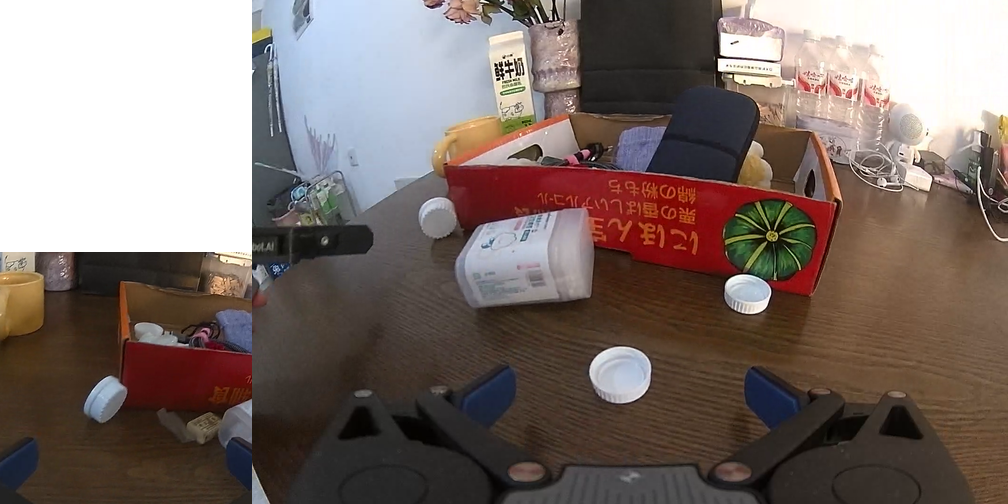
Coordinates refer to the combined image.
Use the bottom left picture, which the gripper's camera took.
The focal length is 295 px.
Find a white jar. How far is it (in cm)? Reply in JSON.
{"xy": [104, 398], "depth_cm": 23.9}
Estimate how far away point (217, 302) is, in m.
0.46
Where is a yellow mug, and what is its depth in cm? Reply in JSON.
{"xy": [12, 304], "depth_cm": 36.8}
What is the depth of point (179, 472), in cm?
21.9
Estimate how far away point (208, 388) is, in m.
0.27
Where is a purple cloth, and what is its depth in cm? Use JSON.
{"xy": [244, 329], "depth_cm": 36.2}
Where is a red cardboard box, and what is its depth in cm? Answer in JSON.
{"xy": [244, 376], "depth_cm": 26.5}
